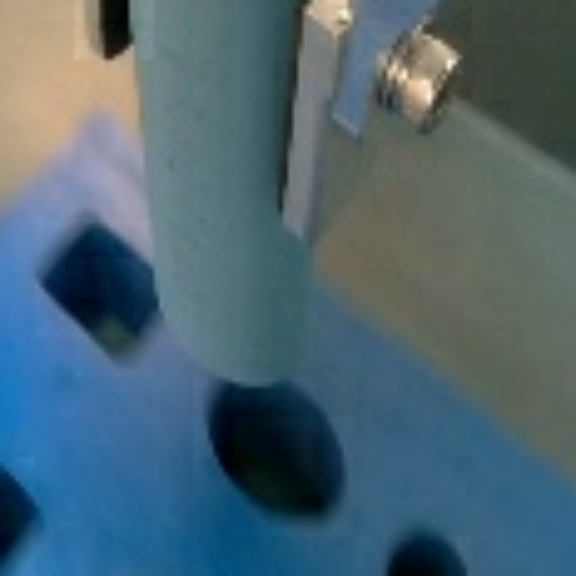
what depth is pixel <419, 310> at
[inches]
About 12.5 inches.
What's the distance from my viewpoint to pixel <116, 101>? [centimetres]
About 36.2 centimetres.
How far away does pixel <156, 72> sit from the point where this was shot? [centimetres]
About 13.0 centimetres.
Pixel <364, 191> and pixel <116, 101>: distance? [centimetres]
About 12.1 centimetres.
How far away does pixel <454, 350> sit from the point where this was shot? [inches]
About 12.2 inches.
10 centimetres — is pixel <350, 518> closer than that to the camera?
No.
